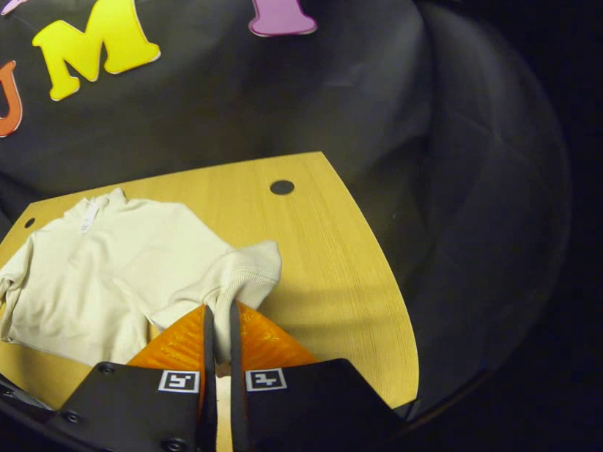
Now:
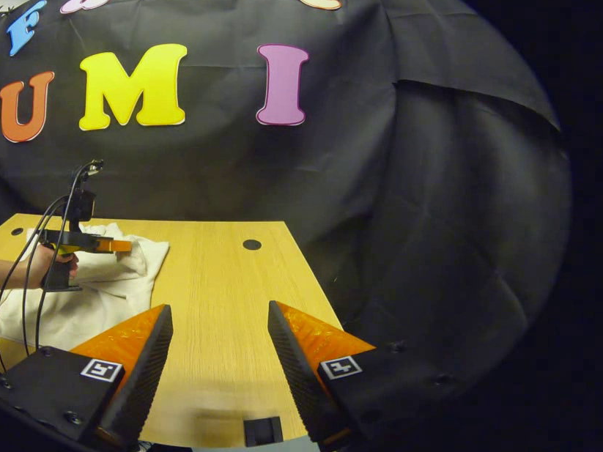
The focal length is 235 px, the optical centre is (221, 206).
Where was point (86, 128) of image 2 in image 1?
[58, 98]
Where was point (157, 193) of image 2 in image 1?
[156, 144]
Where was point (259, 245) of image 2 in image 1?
[291, 186]
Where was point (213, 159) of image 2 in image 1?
[210, 89]
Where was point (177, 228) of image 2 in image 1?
[187, 180]
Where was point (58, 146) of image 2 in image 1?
[42, 125]
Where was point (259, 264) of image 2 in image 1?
[292, 212]
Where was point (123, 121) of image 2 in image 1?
[93, 77]
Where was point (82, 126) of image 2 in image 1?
[54, 97]
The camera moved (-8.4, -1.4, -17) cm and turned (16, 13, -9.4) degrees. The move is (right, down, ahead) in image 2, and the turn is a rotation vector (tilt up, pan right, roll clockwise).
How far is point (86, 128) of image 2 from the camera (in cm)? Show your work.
In image 1: (58, 98)
Lens distortion: too large to triangulate
Estimated depth ≈ 65.7 cm
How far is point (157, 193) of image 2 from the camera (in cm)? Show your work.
In image 1: (156, 144)
Lens distortion: too large to triangulate
Estimated depth ≈ 78.2 cm
